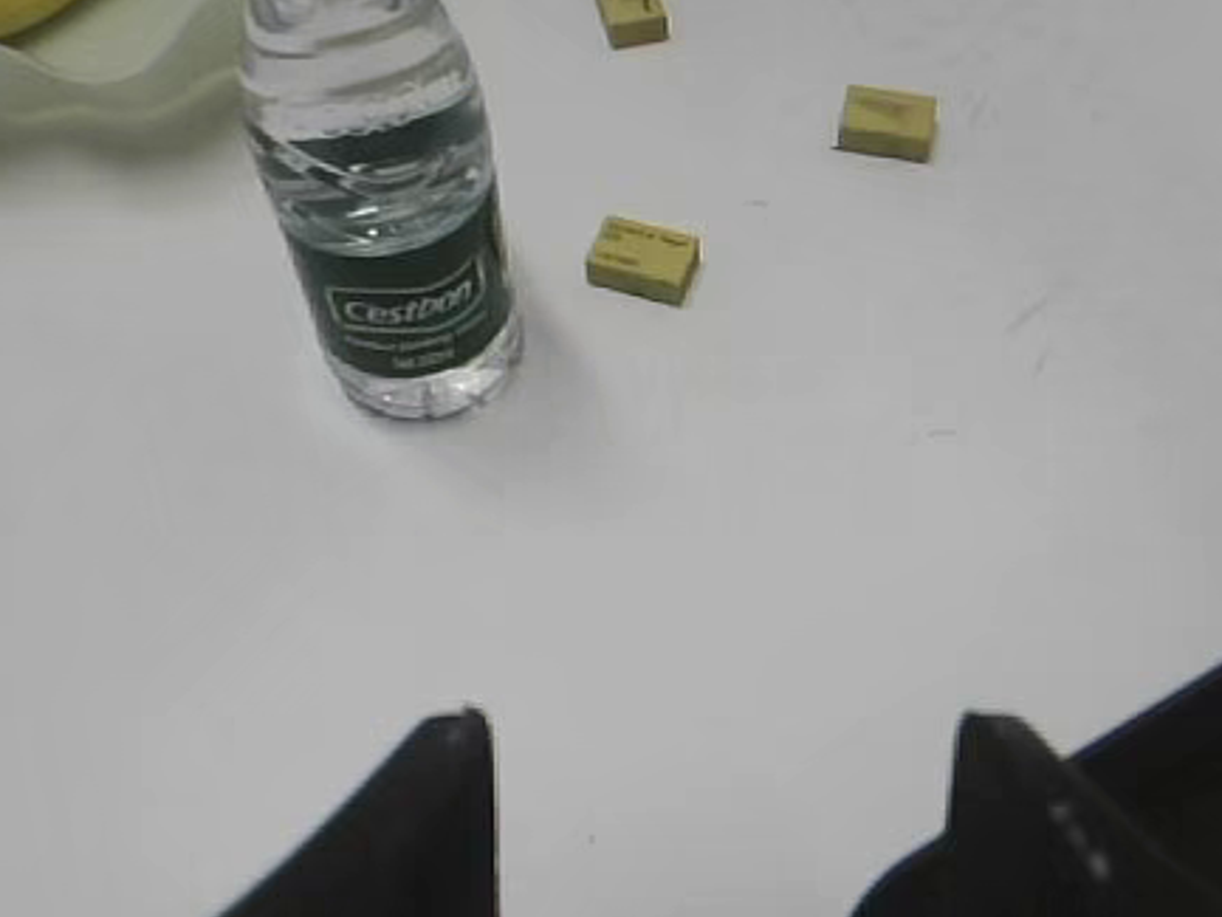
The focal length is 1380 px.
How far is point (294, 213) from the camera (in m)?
0.344
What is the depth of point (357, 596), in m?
0.381
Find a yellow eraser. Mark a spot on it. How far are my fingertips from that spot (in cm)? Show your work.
Where the fingertips would meet: at (717, 848), depth ≈ 12.0 cm
Yellow eraser: at (639, 258), depth ≈ 43.6 cm
Forward = object depth - fingertip depth = 43.6 - 12.0 = 31.6 cm
Right of the fingertips ≈ -1.8 cm
Down from the fingertips ≈ -9.2 cm
Total distance = sqrt(forward^2 + right^2 + down^2) = sqrt(31.6^2 + (-1.8)^2 + (-9.2)^2) = 33.0 cm
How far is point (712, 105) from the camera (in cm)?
49.0
